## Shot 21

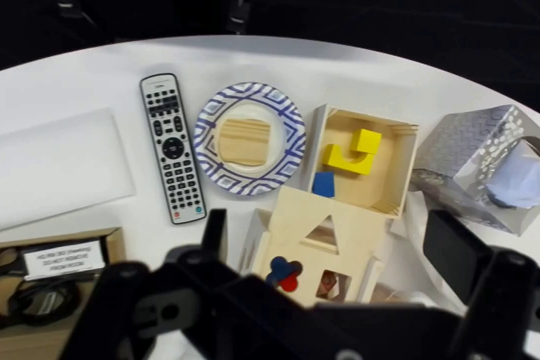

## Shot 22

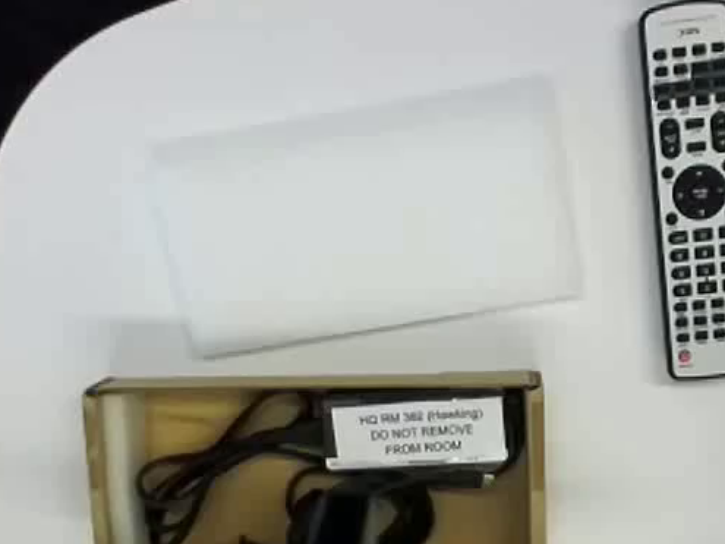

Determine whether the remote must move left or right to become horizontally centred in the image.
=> Left.
